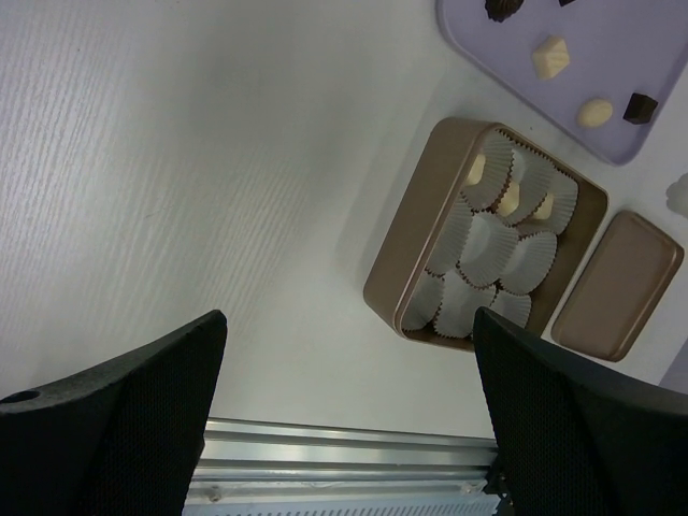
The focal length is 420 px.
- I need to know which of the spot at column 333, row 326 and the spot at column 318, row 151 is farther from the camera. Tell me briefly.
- It's the spot at column 333, row 326.
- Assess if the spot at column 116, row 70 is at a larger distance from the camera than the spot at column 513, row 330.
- Yes.
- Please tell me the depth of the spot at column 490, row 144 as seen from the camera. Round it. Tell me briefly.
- The depth is 14 inches.
